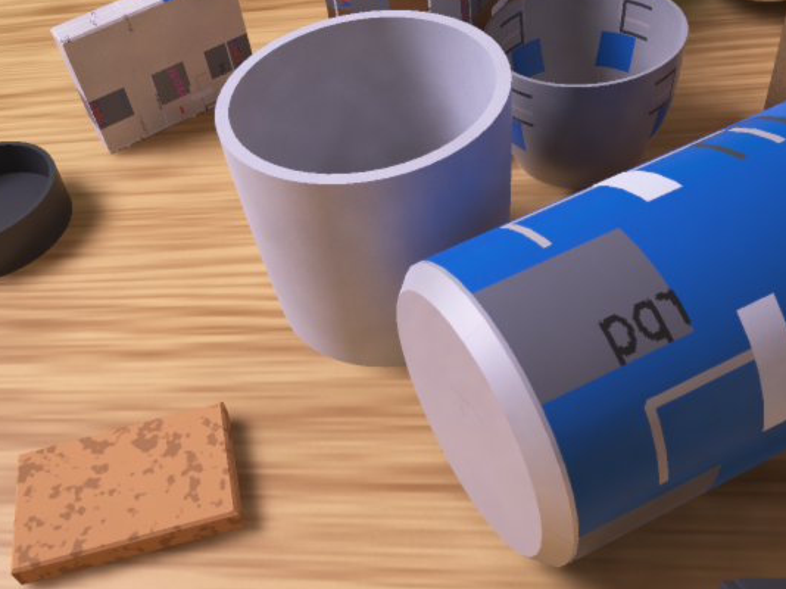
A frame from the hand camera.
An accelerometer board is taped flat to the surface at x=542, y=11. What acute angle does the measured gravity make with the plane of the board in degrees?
2
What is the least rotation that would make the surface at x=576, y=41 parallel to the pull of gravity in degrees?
10
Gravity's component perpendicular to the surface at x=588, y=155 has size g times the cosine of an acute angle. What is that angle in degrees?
76
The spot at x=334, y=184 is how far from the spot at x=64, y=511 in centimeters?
10.1
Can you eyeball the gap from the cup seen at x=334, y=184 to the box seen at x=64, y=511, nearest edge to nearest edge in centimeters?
2.9
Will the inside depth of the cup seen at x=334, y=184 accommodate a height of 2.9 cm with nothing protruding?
Yes.
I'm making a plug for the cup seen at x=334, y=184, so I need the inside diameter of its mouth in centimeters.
6.3
